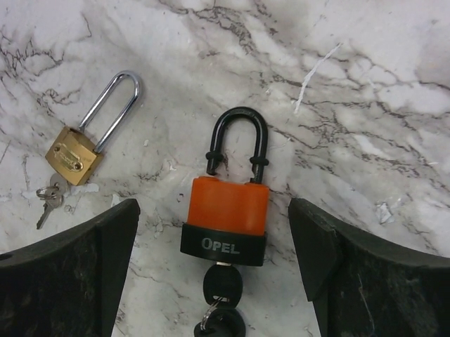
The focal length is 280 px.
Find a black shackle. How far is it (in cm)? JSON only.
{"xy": [214, 157], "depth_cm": 15.6}
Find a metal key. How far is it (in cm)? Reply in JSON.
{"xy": [52, 193], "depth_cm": 18.8}
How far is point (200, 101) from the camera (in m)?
0.164
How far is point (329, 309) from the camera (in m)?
0.096
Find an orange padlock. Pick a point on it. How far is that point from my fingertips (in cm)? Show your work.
Where the fingertips would meet: pixel (213, 203), depth: about 14.9 cm
Orange padlock: pixel (223, 229), depth: about 14.2 cm
Ahead = object depth - fingertip depth = 14.2 - 14.9 = -0.7 cm
Right of the fingertips: about 0.6 cm
Down from the fingertips: about 1.3 cm
Distance = sqrt(ahead^2 + right^2 + down^2) = sqrt((-0.7)^2 + 0.6^2 + 1.3^2) = 1.6 cm
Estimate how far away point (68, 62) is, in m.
0.182
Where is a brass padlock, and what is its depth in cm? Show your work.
Position in the image: (74, 156)
Opposite edges: (61, 175), (130, 72)
Size in the image = sqrt((130 - 61)^2 + (175 - 72)^2) = 124 px
True size: about 7.9 cm
Depth = focal length * true size / size in the image = 280 * 7.9 / 124 = 17.8 cm
